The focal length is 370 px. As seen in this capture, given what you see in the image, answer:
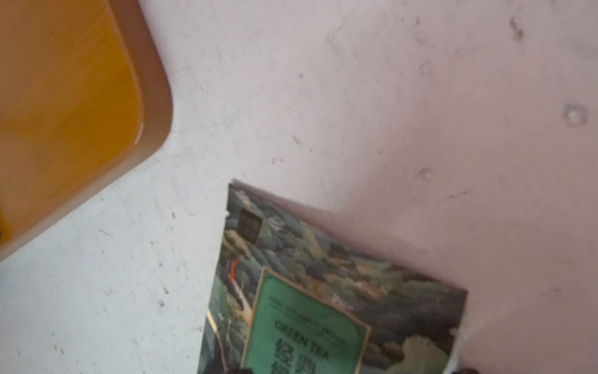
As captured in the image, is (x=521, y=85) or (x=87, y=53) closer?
(x=521, y=85)

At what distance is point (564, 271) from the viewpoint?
0.249ft

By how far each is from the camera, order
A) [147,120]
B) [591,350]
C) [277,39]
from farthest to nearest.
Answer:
[147,120]
[277,39]
[591,350]

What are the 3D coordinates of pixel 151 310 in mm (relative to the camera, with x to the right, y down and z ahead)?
(-56, 45, 158)

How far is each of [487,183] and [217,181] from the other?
8.4 cm

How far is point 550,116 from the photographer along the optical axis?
73 millimetres

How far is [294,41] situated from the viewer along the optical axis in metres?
0.105

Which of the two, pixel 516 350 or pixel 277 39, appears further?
pixel 277 39

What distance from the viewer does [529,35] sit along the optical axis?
0.073 metres

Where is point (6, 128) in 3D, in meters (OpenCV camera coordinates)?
(-0.117, -0.023, 0.174)

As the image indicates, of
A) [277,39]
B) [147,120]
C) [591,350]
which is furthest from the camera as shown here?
[147,120]

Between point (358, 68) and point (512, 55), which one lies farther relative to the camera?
point (358, 68)

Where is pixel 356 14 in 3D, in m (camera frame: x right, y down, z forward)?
(0.015, -0.041, 0.094)

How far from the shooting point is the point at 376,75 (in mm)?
93

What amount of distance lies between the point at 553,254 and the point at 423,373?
1.68 inches

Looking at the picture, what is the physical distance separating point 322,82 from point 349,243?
0.042m

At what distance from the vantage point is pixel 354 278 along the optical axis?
3.99 inches

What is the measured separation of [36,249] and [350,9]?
18.3cm

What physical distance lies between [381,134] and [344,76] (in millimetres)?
18

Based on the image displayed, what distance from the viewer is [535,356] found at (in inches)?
3.22

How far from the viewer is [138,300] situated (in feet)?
0.530

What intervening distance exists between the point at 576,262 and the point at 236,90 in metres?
0.101

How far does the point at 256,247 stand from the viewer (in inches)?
4.72
